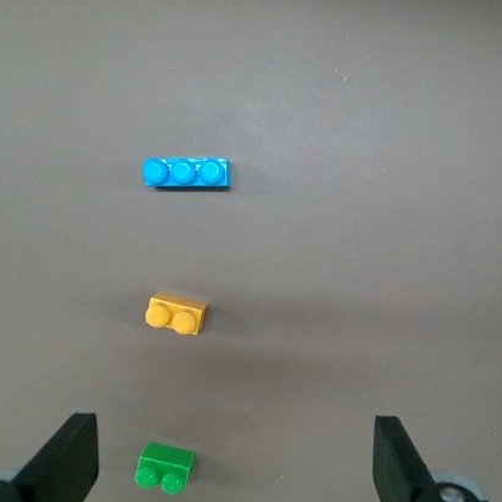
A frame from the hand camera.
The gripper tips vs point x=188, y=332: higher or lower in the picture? lower
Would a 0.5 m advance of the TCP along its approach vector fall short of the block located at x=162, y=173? no
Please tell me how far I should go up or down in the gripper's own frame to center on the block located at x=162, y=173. 0.114 m up
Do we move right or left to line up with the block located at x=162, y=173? left
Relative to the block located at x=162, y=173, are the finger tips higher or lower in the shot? lower
